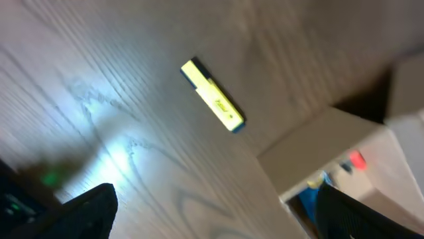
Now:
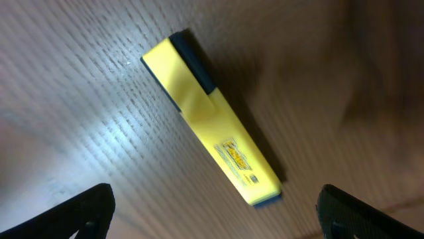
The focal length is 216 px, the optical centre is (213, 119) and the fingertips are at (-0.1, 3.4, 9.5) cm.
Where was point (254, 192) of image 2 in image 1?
[231, 123]
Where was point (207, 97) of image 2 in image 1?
[207, 82]
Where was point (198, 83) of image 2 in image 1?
[203, 76]
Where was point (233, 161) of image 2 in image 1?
[220, 108]
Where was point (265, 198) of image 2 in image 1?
[237, 126]
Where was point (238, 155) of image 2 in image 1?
[222, 105]
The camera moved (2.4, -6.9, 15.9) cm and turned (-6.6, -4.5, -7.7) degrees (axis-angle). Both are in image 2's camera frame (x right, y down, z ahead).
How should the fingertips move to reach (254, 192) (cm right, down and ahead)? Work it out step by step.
Same point in image 1: (231, 123)
Lens distortion: small
With the camera's turn undone = (231, 123) rotated by (6.6, 4.5, 7.7) degrees = (249, 102)
Shift in y = 102 − 192 = -90 px
Pixels from centre = 102 − 119 = -17 px
Depth = (focal length × move down − pixels from centre × move ahead) ÷ shift = (216 × (-6.9) − (-17) × 15.9) ÷ (-90) = (-1490.4 − (-270.3)) ÷ (-90) = -1220.1 ÷ (-90) = 13.6 cm
Right of the camera = (x − centre x) × depth ÷ focal length = (254 − 213) × 13.6 ÷ 216 = 2.6 cm
Down from the camera = (y − centre y) × depth ÷ focal length = (192 − 119) × 13.6 ÷ 216 = 4.6 cm
From the fingertips = (right, down, depth) − fingertips = (2.6, 4.6, 13.6) − (-0.1, 3.4, 9.5) = (2.7, 1.2, 4.1) cm
Would the fingertips close on that exact spot? no
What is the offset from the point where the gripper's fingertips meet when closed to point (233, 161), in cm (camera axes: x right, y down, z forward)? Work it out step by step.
Same point in image 1: (220, 108)
Lens distortion: small
With the camera's turn undone = (220, 108) rotated by (6.6, 4.5, 7.7) degrees = (240, 85)
Shift in y = 85 − 161 = -76 px
Pixels from centre = 85 − 119 = -34 px
Depth = (focal length × move down − pixels from centre × move ahead) ÷ shift = (216 × (-6.9) − (-34) × 15.9) ÷ (-76) = (-1490.4 − (-540.6)) ÷ (-76) = -949.8 ÷ (-76) = 12.5 cm
Right of the camera = (x − centre x) × depth ÷ focal length = (233 − 213) × 12.5 ÷ 216 = 1.2 cm
Down from the camera = (y − centre y) × depth ÷ focal length = (161 − 119) × 12.5 ÷ 216 = 2.4 cm
From the fingertips = (right, down, depth) − fingertips = (1.2, 2.4, 12.5) − (-0.1, 3.4, 9.5) = (1.3, -1.0, 3.0) cm
Would the fingertips close on that exact spot? no
